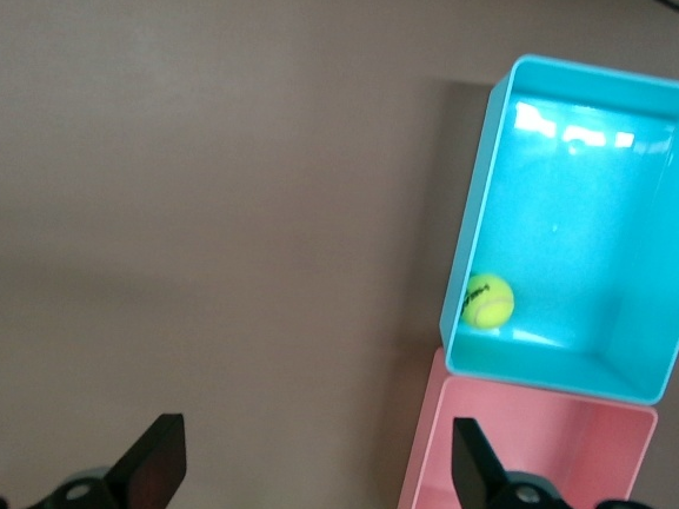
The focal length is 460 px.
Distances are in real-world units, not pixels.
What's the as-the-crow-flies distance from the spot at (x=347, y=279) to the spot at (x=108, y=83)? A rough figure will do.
I get 359 mm.
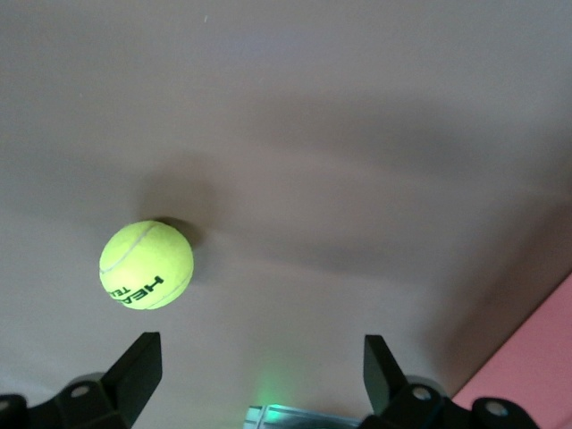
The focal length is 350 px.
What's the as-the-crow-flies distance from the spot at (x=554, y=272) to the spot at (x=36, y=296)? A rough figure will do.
I get 468 mm.
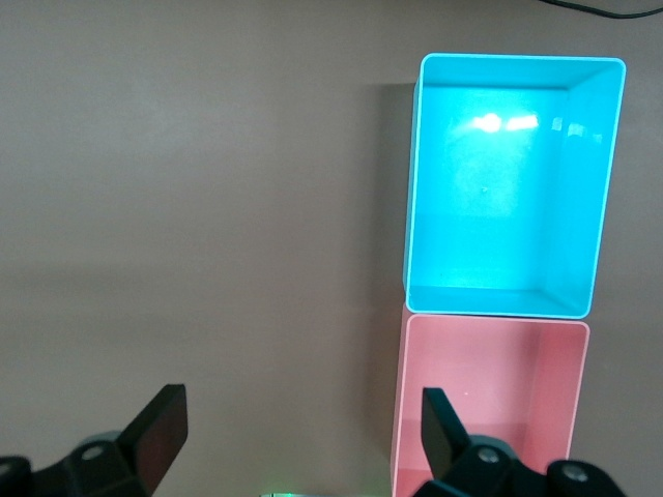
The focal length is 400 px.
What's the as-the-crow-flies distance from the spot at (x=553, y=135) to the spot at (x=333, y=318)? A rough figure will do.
I get 425 mm.
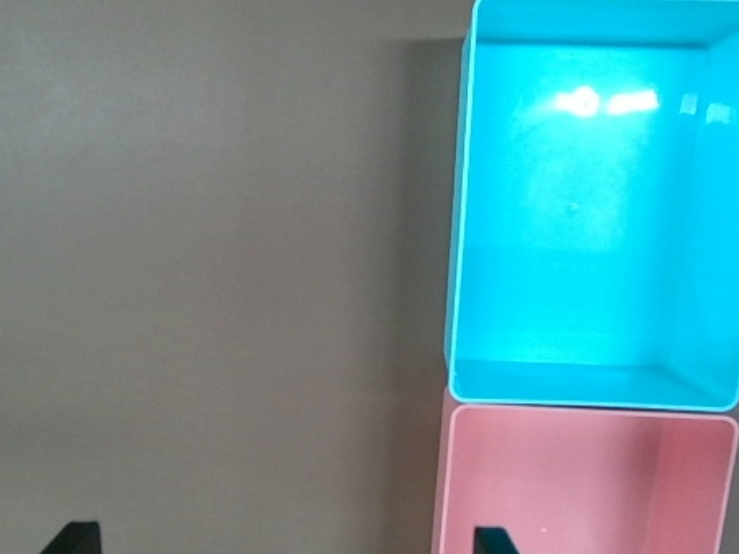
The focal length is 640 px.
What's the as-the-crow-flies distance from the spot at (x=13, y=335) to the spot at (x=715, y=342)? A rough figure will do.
I get 653 mm.
